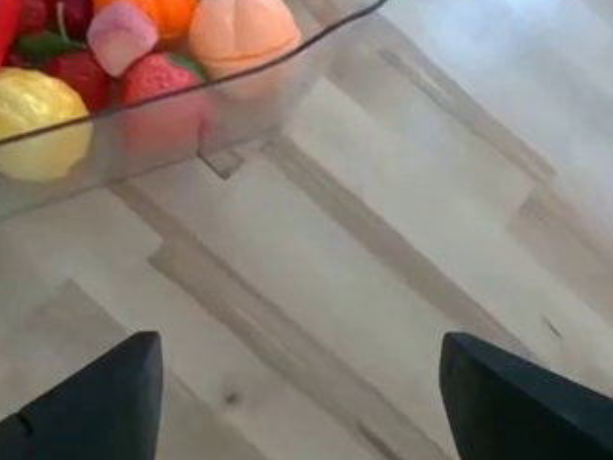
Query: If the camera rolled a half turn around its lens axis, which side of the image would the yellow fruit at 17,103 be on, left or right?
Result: Right
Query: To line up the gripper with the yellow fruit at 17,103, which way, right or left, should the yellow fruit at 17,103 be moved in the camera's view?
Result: Right
